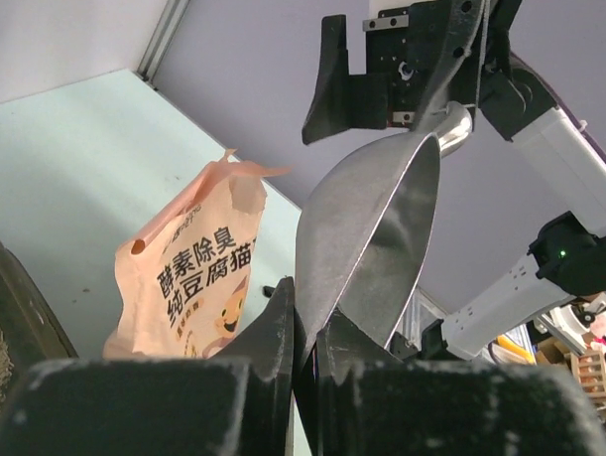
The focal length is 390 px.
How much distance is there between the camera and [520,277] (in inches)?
20.81

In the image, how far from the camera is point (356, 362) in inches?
2.87

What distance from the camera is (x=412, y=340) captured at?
32.13 inches

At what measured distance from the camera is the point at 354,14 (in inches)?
27.86

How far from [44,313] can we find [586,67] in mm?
844

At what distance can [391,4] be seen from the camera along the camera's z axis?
33.5cm

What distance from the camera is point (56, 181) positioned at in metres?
0.536

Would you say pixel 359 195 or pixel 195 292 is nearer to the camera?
pixel 359 195

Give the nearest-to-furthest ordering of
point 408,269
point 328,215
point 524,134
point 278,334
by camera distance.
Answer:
point 278,334 → point 328,215 → point 408,269 → point 524,134

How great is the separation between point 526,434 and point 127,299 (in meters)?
0.273

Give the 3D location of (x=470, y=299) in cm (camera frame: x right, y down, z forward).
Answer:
(41.7, 17.8, 95.0)

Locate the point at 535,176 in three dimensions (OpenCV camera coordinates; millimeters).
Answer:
(466, -104, 763)

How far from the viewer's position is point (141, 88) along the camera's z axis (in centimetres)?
77.7

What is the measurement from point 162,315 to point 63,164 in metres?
0.372

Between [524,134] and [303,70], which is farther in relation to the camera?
[303,70]

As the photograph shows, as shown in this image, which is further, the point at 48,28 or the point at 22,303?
the point at 48,28

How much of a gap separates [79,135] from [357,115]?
1.535 ft

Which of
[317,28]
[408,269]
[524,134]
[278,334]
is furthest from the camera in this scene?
[317,28]

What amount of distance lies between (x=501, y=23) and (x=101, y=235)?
529 mm

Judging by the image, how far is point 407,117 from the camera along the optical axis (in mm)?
355

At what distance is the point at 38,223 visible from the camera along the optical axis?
486mm

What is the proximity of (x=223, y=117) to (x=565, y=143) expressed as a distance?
2.215ft

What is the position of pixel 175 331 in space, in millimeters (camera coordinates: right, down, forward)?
(-111, 90, 338)
